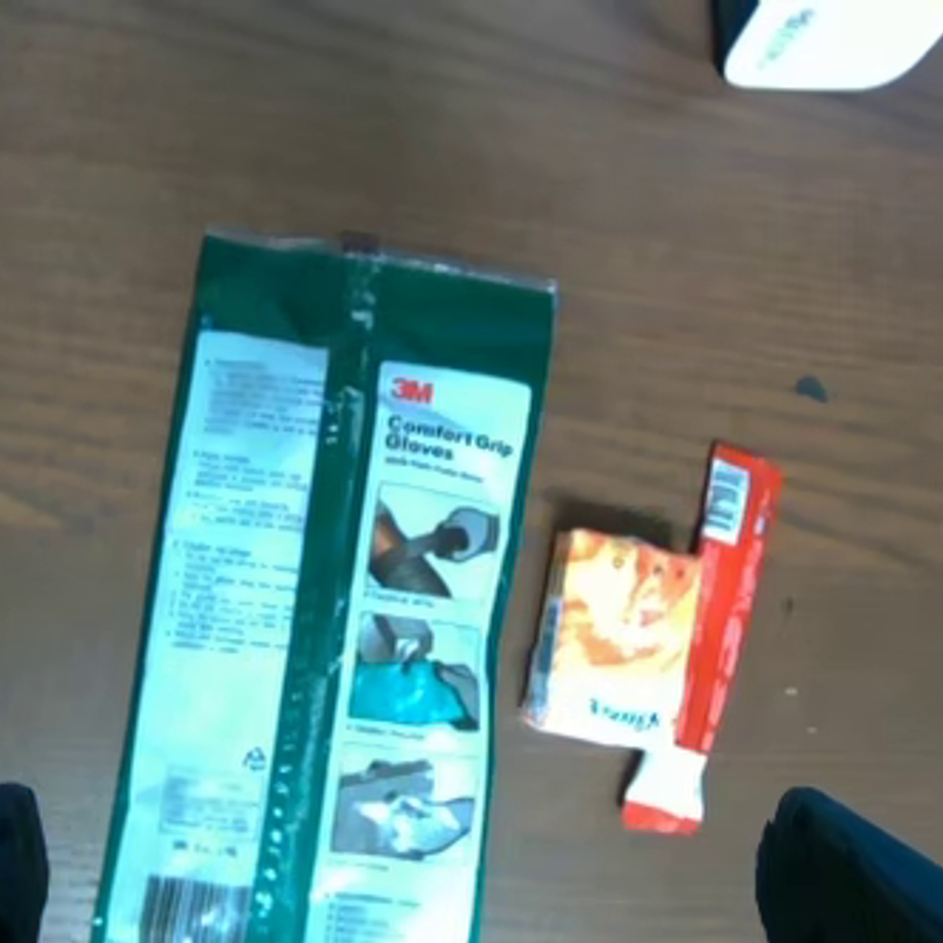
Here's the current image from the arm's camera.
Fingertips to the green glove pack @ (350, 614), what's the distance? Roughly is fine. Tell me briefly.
It's 9 inches.
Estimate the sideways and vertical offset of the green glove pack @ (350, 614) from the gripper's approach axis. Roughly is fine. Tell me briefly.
Move 1 inch left and 4 inches down.
